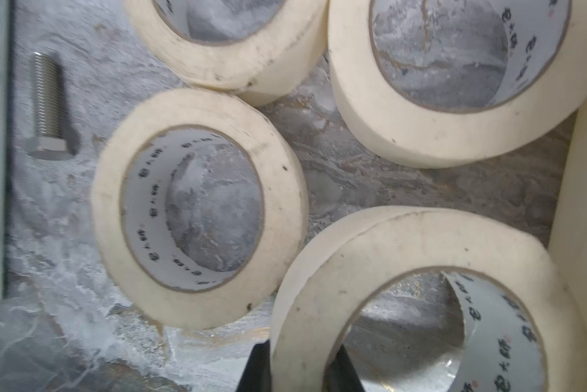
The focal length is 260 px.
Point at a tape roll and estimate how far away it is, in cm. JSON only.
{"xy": [188, 295], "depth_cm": 13.3}
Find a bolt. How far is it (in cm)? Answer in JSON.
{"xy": [45, 145], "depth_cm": 16.1}
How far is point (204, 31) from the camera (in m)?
0.164
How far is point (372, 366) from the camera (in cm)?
15.5
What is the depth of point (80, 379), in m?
0.185
